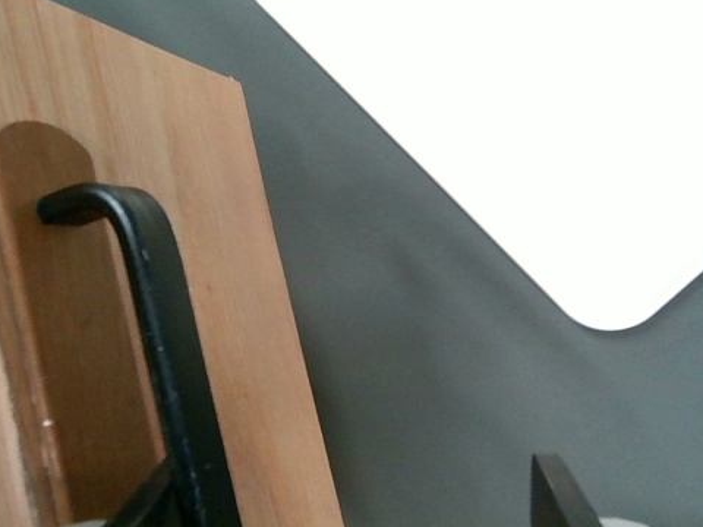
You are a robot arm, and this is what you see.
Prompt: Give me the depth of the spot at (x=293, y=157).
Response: Its depth is about 43.7 centimetres.

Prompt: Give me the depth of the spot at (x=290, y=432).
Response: Its depth is about 23.8 centimetres.

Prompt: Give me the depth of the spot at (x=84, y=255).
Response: Its depth is about 16.3 centimetres.

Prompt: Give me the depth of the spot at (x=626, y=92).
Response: Its depth is about 32.8 centimetres.

